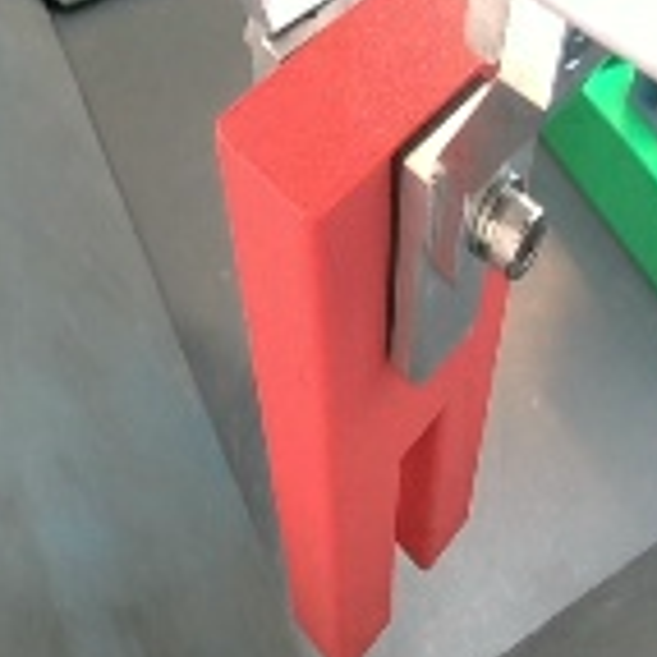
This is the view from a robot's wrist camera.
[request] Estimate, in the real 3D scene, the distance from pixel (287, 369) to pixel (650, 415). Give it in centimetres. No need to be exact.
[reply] 34
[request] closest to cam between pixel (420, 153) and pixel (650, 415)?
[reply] pixel (420, 153)
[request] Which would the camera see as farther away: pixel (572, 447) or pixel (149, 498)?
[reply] pixel (572, 447)
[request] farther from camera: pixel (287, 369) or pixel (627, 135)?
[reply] pixel (627, 135)
